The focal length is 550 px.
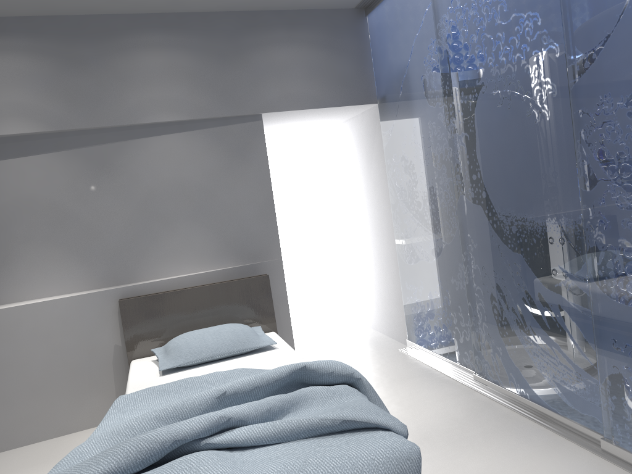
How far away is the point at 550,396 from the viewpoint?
2.81 metres

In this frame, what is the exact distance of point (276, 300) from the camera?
4.17m

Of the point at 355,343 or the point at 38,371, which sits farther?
the point at 355,343

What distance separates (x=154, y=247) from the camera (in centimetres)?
391

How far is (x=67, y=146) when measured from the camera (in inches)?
147

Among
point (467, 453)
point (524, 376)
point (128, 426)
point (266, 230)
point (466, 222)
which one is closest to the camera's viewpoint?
point (128, 426)

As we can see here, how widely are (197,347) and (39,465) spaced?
44.2 inches

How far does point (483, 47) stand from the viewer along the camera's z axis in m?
2.91

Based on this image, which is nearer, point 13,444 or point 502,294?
point 502,294

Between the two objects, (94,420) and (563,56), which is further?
(94,420)

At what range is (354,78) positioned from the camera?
14.1 feet

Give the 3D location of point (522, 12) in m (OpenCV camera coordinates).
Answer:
(0.98, -1.06, 2.59)

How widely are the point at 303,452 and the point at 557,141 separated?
1.75 metres

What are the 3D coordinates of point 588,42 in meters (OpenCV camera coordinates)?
(1.10, -0.78, 2.21)

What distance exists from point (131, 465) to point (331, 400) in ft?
2.76

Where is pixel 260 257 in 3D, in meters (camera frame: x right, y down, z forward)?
(-0.42, 0.15, 4.13)

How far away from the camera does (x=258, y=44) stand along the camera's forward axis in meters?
4.05

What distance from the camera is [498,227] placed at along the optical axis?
9.92 feet

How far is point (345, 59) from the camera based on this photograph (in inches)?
168

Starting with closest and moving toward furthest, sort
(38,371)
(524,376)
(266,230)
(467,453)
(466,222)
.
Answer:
(467,453) → (524,376) → (466,222) → (38,371) → (266,230)

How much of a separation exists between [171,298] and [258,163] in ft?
3.86

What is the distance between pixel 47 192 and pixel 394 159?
2489 mm

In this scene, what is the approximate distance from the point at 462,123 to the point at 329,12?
165cm
